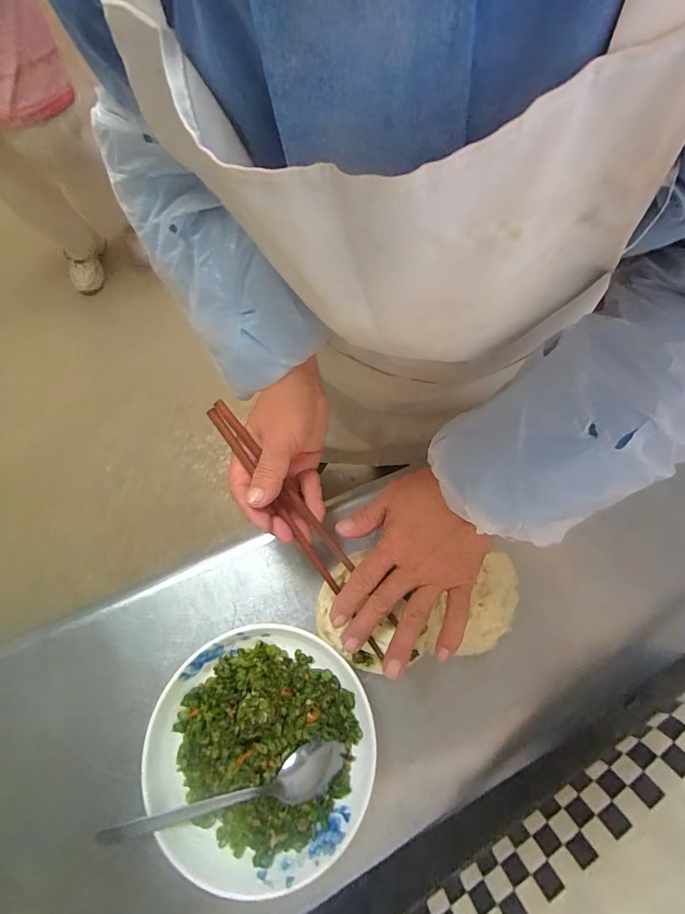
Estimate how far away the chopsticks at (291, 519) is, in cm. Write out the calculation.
Opposite edges: (208, 409), (383, 654)
Physical span across the line of sight ≈ 24.6 cm
Span in pixels = √((383 − 208)² + (654 − 409)²) = 301 px
Focal length ≈ 410 px
Distance from the camera = focal length × physical span / span in pixels = 410 × 24.6 / 301 = 33.5 cm
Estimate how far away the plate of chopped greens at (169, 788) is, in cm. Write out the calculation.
Opposite edges: (255, 623), (255, 902)
Physical span across the line of sight ≈ 22.5 cm
Span in pixels = 902 − 623 = 279 px
Distance from the camera = focal length × physical span / span in pixels = 410 × 22.5 / 279 = 33.1 cm
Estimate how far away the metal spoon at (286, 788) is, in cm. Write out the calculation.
Opposite edges: (103, 844), (342, 744)
Physical span across the line of sight ≈ 20.0 cm
Span in pixels = √((342 − 103)² + (844 − 744)²) = 259 px
Distance from the camera = focal length × physical span / span in pixels = 410 × 20.0 / 259 = 31.7 cm
